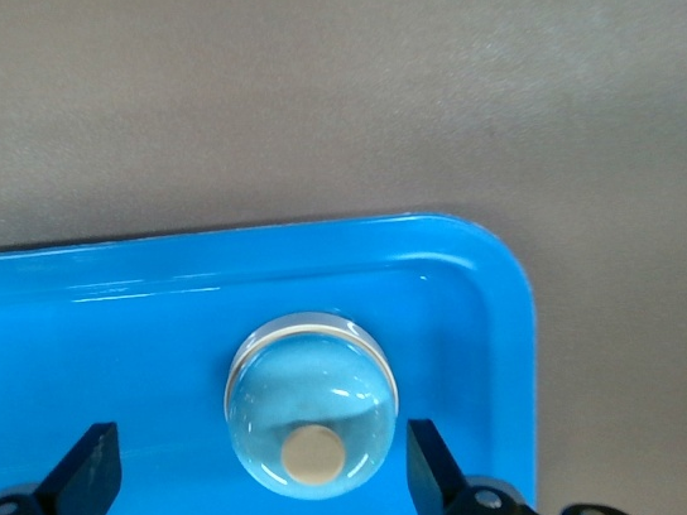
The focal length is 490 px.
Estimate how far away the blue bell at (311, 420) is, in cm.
16.5
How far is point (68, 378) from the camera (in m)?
0.191
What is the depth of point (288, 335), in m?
0.172
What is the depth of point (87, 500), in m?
0.126
